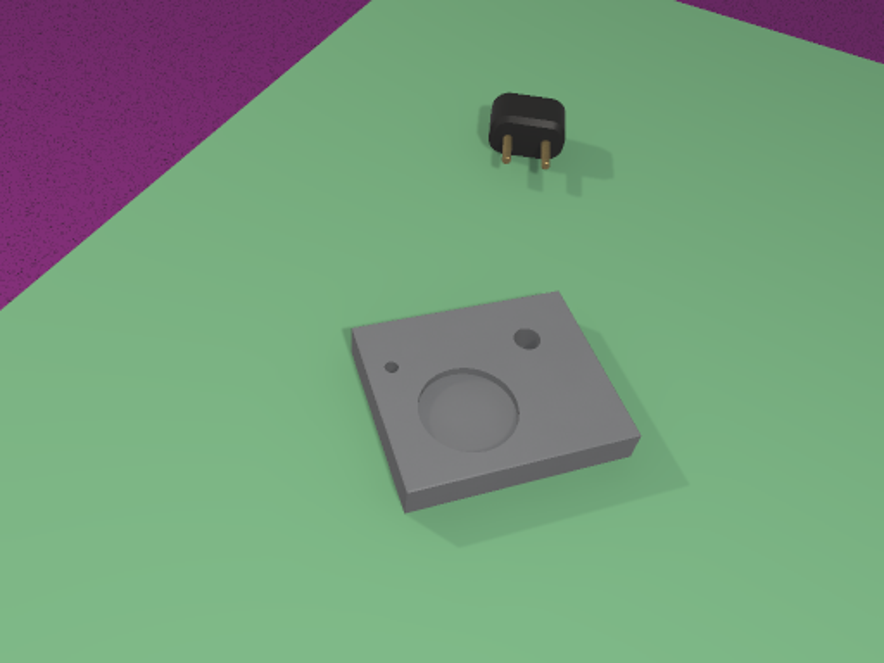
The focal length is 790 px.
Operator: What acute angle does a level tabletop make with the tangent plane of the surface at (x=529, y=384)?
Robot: approximately 0°
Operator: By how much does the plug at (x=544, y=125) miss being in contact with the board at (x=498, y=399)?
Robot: approximately 85 millimeters
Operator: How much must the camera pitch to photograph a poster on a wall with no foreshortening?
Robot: approximately 49°
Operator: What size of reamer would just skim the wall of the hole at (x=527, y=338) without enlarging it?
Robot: approximately 10 millimeters
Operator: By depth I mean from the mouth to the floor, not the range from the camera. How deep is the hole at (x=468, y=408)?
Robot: approximately 4 millimeters
